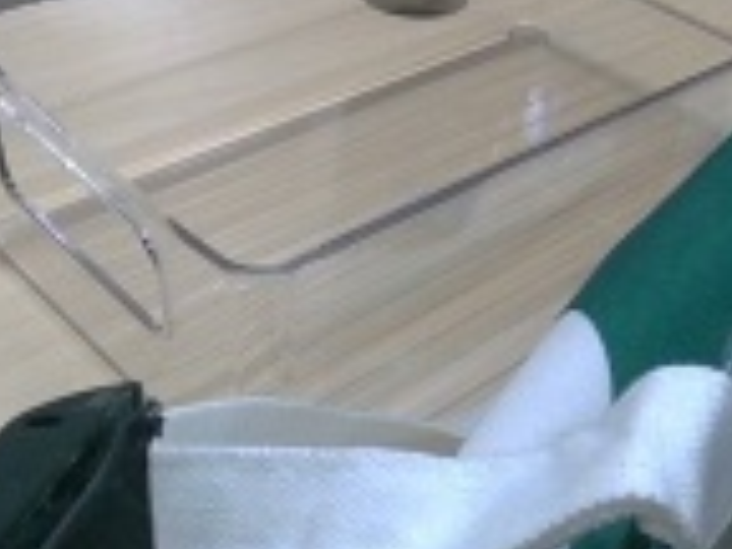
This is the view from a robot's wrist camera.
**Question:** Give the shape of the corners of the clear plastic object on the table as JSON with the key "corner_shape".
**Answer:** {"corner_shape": "rounded"}

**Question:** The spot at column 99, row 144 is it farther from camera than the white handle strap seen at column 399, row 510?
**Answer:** yes

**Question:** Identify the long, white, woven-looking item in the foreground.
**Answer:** It is a fabric strap or band.

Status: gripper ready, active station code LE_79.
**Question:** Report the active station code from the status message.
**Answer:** The active station code is LE_79.

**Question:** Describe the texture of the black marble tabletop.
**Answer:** It's light wood grain, not black marble.

